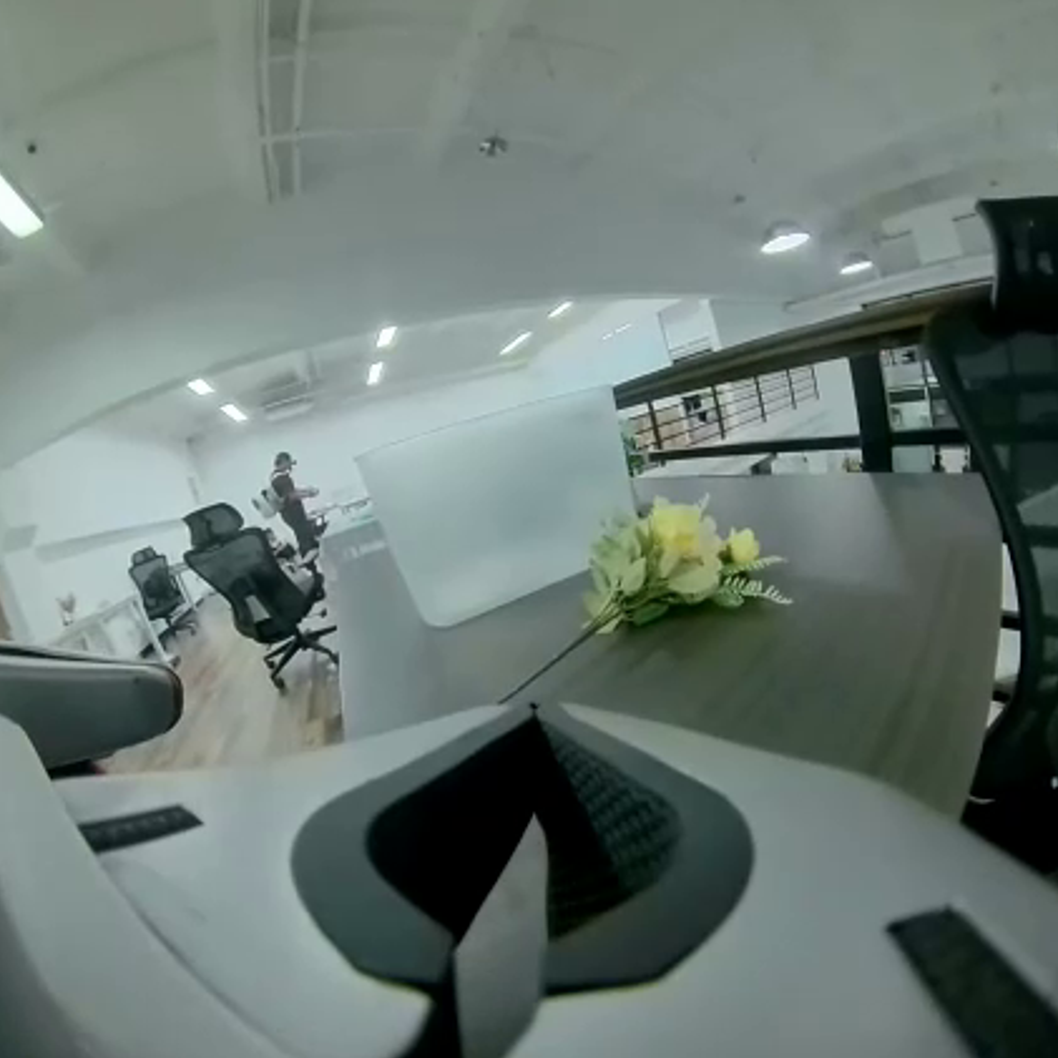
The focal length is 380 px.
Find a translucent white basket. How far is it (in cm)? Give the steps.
Position in the image: (486, 496)
Edge pixels: (389, 545), (623, 467)
Size in pixels = √((623 − 389)² + (545 − 467)²) = 247 px
Physical size ≈ 31.3 cm
Distance from the camera = focal length × physical size ÷ size in pixels = 380 × 31.3 ÷ 247 = 48.2 cm
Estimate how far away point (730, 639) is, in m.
0.284
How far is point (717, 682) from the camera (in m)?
0.245
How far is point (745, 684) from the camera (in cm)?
23.3
